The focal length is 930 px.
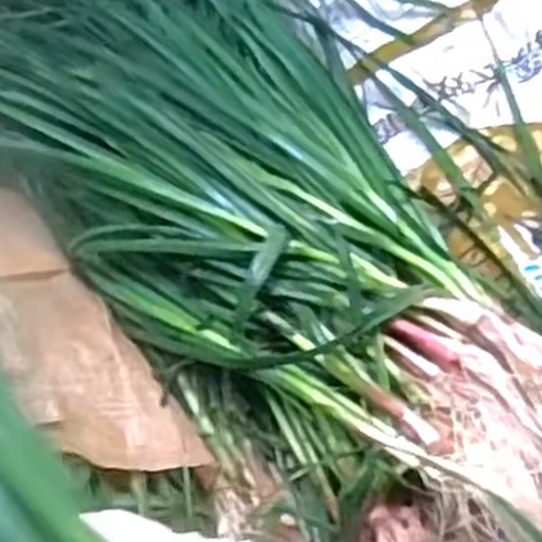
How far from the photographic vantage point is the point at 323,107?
0.778m

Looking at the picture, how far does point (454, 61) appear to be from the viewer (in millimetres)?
813

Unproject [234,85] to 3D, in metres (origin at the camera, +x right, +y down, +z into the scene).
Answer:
(-0.031, -0.157, 0.782)

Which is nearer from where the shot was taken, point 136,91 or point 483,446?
point 483,446

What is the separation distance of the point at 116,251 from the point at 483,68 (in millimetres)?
354

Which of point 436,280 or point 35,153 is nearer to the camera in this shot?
point 436,280

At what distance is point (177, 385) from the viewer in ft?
2.422

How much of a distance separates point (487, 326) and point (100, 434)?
281 millimetres

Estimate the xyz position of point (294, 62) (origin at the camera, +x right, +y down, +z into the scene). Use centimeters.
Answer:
(2.1, -18.4, 81.2)

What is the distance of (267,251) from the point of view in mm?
671

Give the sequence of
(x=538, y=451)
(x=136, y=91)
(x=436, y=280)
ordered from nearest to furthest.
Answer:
(x=538, y=451) → (x=436, y=280) → (x=136, y=91)

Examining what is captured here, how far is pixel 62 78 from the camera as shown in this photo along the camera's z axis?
780mm

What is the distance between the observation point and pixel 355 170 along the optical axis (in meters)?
0.735

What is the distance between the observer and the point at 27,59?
2.656 ft

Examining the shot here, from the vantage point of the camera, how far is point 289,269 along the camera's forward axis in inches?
26.73

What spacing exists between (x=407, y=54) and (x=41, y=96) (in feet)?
1.059

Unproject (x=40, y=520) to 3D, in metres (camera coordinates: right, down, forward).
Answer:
(-0.096, 0.103, 0.391)

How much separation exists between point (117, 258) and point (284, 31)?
0.261m

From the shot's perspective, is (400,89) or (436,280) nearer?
(436,280)

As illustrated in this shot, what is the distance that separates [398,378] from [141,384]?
19.8cm

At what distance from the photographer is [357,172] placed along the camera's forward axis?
2.406ft

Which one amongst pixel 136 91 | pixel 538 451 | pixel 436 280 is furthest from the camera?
pixel 136 91

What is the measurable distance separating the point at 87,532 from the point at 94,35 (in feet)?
1.783
